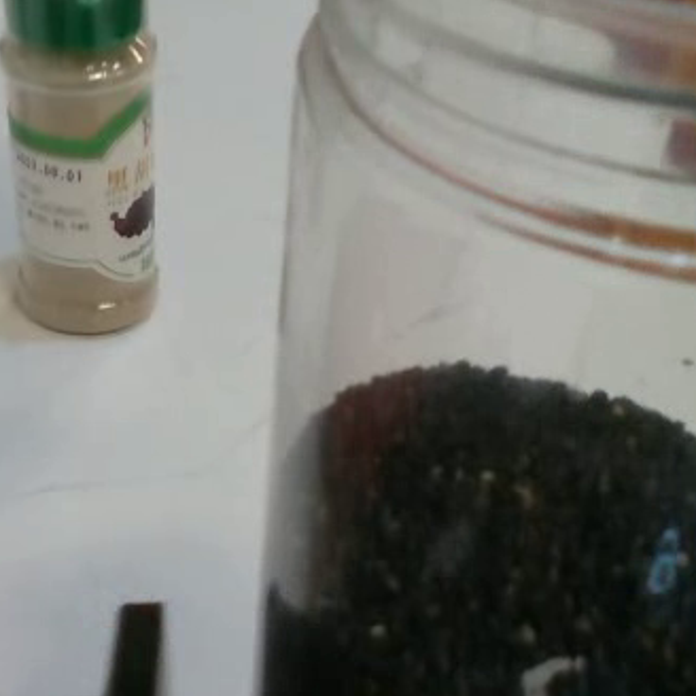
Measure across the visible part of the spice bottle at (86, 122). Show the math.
True size ≈ 3.4 cm
Edges: (12, 124), (152, 122)
Apparent size = √((152 − 12)² + (124 − 122)²) = 140 px
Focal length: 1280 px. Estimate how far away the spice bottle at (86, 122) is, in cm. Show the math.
Distance from the camera = focal length × true size ÷ apparent size = 1280 × 3.4 ÷ 140 = 31.1 cm
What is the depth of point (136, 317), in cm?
34.8
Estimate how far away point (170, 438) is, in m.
0.316
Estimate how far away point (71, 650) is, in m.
0.268
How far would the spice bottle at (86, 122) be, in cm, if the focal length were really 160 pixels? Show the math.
Distance from the camera = focal length × true size ÷ apparent size = 160 × 3.4 ÷ 140 = 3.9 cm
